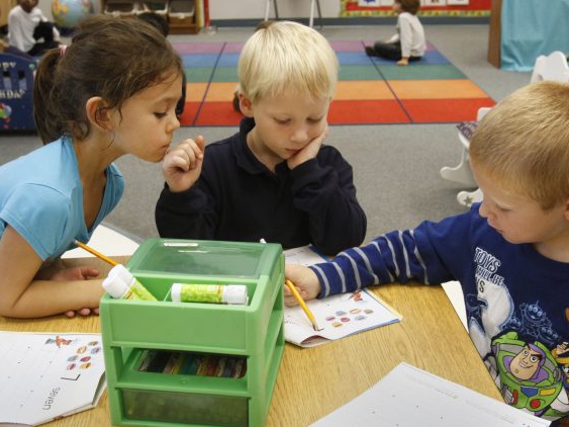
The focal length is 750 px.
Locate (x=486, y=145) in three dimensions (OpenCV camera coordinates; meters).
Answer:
(0.32, -0.11, 1.19)

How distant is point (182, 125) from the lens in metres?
4.71

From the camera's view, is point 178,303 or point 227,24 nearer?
point 178,303

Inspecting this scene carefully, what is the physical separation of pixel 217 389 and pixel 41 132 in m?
0.75

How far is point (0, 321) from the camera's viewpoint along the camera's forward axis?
4.05 ft

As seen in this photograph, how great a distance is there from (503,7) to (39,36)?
394cm

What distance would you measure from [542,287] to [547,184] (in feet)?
0.63

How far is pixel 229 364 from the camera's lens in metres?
1.00

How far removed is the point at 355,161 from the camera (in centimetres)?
412

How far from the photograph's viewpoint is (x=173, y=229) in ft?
4.95

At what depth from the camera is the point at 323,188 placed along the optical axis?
1.55m

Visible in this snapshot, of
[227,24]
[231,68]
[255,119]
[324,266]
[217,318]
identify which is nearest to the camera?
[217,318]

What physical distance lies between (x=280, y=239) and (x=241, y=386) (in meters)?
0.75

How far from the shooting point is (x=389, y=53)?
643 cm

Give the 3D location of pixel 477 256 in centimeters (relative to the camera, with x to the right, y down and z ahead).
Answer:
(34, 8, 136)

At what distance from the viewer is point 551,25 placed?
19.6 ft

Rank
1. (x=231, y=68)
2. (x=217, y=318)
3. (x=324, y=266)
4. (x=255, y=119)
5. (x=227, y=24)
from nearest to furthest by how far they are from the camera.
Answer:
(x=217, y=318)
(x=324, y=266)
(x=255, y=119)
(x=231, y=68)
(x=227, y=24)

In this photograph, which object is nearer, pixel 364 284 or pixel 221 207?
pixel 364 284

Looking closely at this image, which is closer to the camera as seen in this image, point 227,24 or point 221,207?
point 221,207

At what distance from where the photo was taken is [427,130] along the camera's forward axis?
4.61 m

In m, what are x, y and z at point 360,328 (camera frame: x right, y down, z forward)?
(0.12, 0.18, 1.21)

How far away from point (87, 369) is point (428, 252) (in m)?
0.64

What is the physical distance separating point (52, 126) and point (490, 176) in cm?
79
